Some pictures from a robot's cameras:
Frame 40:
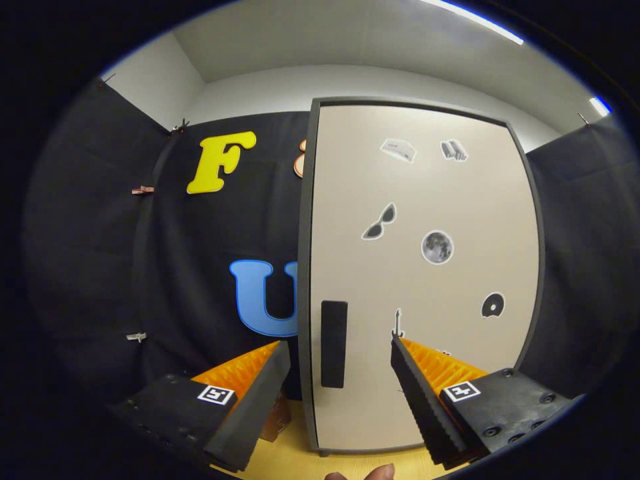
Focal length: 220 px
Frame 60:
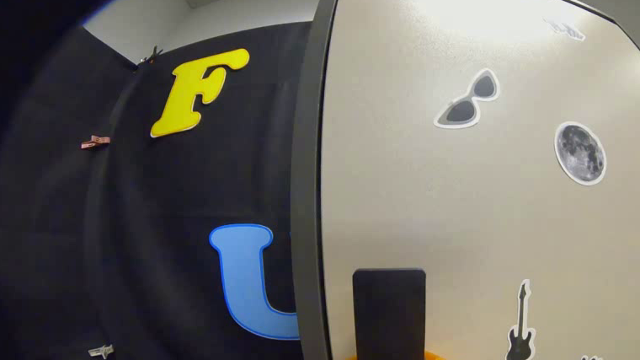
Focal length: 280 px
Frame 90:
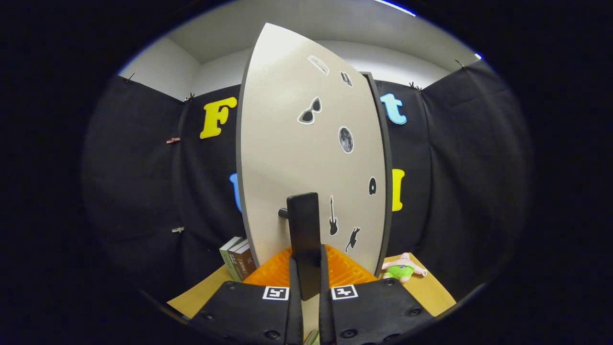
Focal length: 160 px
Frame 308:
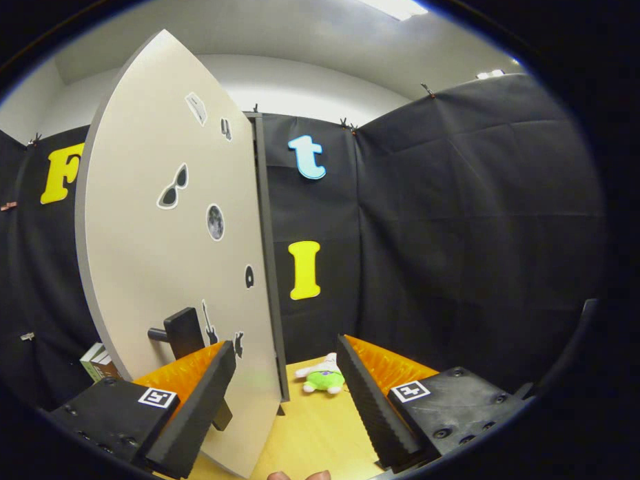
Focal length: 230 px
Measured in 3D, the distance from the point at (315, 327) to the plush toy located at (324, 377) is 0.56m.
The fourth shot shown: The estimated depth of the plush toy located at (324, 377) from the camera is 0.65m.
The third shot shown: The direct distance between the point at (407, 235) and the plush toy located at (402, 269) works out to 0.65m.
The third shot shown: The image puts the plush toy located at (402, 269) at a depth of 0.52m.
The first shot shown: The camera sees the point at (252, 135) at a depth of 0.77m.
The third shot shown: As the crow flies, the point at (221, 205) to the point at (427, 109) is 1.68m.
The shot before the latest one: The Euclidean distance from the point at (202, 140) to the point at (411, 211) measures 1.56m.
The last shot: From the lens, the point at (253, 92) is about 0.97m away.
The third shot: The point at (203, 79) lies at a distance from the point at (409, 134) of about 1.72m.
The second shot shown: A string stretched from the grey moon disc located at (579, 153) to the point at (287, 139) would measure 0.57m.
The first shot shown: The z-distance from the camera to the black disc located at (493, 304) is 0.21m.
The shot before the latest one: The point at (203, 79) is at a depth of 0.81m.
